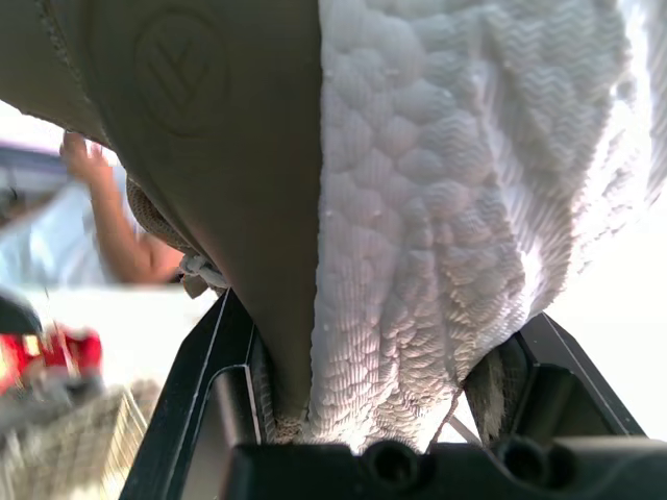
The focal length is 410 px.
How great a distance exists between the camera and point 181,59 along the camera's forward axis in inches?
2.41

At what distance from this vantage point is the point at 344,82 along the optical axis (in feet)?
0.203

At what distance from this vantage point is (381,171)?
0.203ft

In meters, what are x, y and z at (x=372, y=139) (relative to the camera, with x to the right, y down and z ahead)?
(0.006, -0.017, 0.063)

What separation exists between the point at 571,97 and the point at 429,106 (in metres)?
0.022

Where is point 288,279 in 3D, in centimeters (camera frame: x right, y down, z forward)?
(-0.7, 0.5, 6.4)

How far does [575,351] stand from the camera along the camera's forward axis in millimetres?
66

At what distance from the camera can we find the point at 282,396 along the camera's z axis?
77 mm

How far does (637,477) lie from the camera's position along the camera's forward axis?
0.049 meters

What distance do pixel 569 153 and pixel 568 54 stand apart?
1.5cm

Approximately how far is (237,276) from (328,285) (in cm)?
1.6

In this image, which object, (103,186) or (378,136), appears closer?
(378,136)

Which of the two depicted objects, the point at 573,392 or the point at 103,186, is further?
the point at 103,186

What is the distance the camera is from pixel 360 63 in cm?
6.1

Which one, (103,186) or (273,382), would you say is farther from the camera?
(103,186)

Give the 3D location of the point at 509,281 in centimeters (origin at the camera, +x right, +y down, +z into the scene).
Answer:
(2.6, 0.5, 6.0)

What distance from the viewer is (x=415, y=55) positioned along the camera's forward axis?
61 mm

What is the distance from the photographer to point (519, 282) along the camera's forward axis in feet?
0.198

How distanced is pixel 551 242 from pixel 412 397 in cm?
3.8
